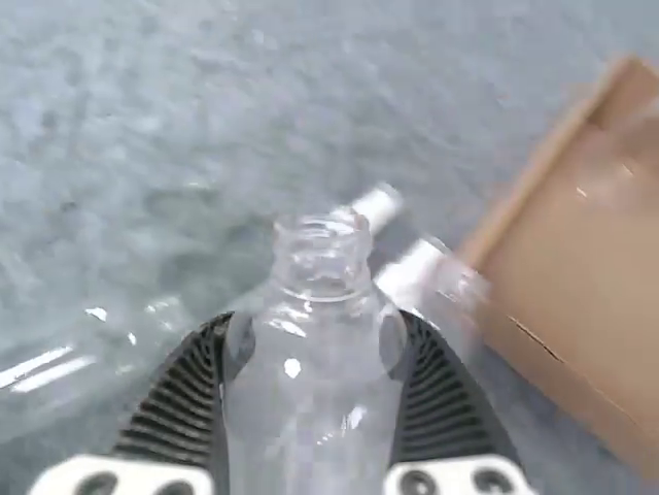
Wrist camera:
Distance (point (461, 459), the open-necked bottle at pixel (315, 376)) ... 50 mm
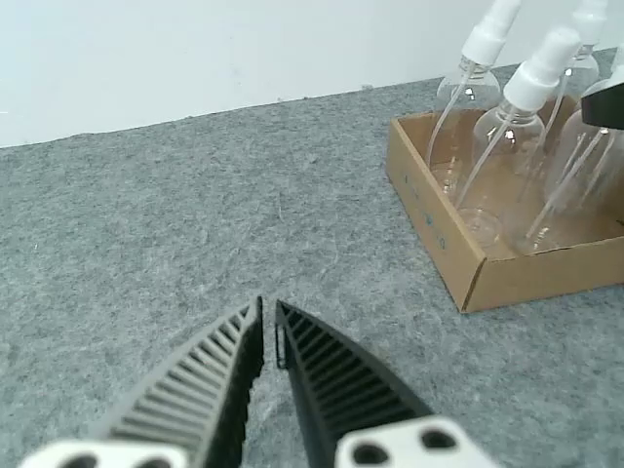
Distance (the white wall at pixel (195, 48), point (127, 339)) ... 300 mm
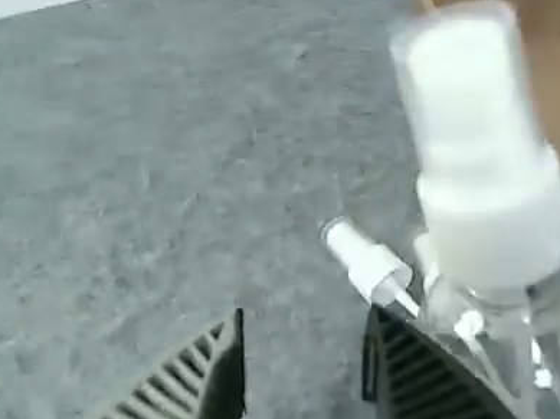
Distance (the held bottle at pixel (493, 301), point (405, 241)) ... 159 mm
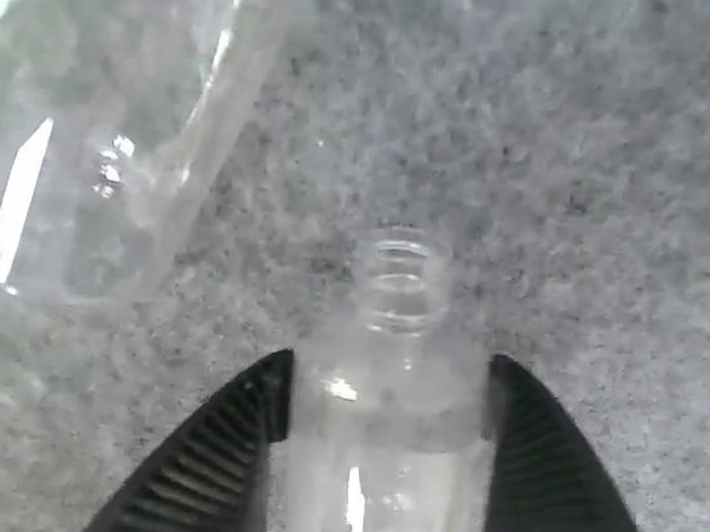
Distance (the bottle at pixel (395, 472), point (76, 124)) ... 108 mm
